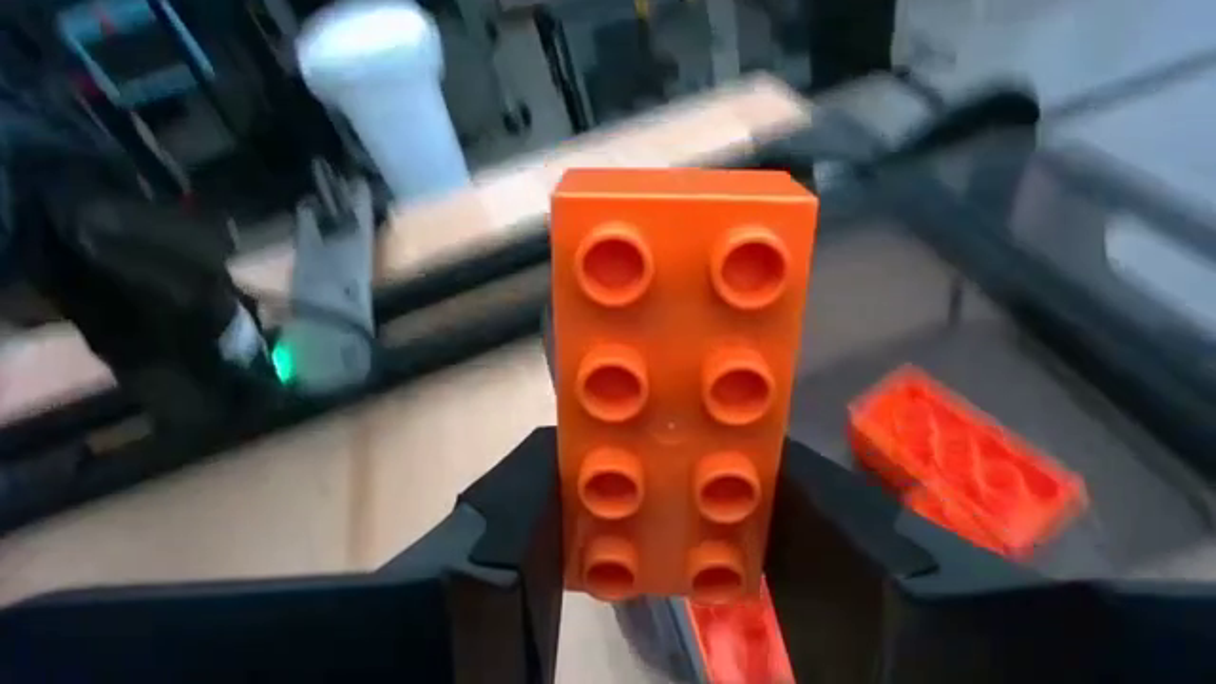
1. width of the orange brick at column 686, row 380?
3.0 cm
2. What's the overall length of the orange brick at column 686, row 380?
6.1 cm
